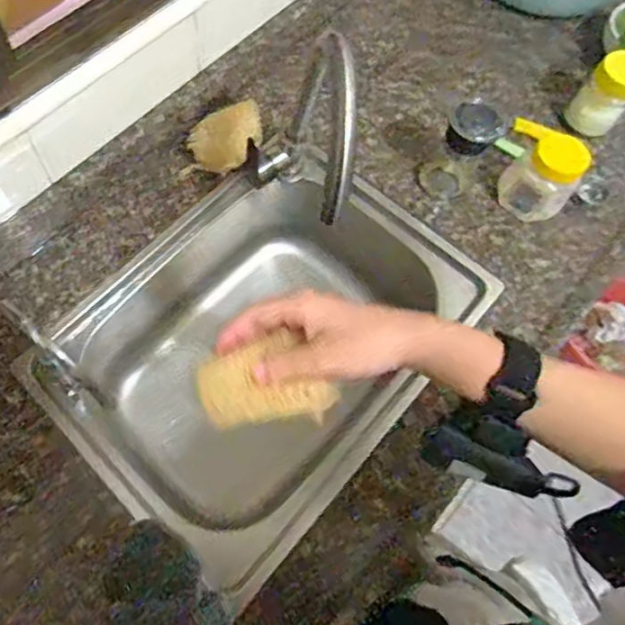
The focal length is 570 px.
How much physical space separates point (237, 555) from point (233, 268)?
0.391 metres

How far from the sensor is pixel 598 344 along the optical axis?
58.93 inches

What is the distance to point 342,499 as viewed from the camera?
2.020 feet

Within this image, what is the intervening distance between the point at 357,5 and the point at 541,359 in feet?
2.304

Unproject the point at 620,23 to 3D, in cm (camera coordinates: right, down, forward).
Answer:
(43.8, -42.3, 85.6)

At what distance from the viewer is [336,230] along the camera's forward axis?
0.812m

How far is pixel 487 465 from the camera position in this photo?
0.399m

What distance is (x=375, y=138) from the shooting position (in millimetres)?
803

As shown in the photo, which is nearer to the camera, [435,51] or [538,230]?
[538,230]

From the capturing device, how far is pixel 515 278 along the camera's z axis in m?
0.744

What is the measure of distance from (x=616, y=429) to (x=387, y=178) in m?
0.465

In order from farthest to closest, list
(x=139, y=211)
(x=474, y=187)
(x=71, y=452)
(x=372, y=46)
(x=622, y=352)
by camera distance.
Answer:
(x=622, y=352), (x=372, y=46), (x=474, y=187), (x=139, y=211), (x=71, y=452)

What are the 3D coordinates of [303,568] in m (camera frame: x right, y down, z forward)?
(-0.014, 0.234, 0.577)

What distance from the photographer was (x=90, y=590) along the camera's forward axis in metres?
0.561

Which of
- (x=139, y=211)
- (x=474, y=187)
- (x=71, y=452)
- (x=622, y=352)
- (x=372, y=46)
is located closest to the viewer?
(x=71, y=452)

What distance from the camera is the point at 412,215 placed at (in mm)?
760

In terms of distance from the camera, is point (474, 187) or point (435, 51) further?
point (435, 51)

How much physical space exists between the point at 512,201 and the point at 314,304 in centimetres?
45.6

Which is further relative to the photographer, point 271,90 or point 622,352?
point 622,352

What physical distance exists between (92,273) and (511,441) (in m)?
0.490

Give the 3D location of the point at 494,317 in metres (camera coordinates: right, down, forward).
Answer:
(0.210, -0.001, 0.732)

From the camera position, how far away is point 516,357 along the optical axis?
0.398 m

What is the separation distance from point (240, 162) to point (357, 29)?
1.118ft
